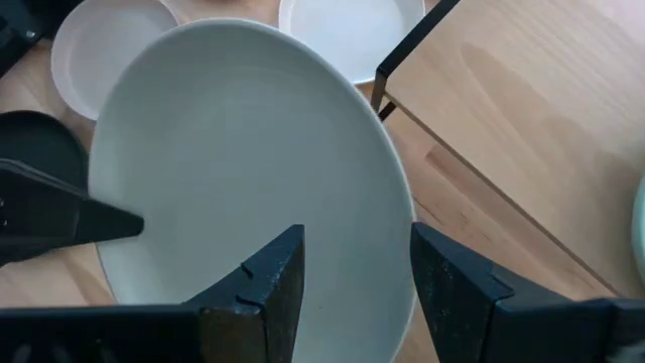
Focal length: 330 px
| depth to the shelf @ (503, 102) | 26cm |
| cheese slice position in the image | no cheese slice visible |
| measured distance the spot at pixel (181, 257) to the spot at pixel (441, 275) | 18cm |
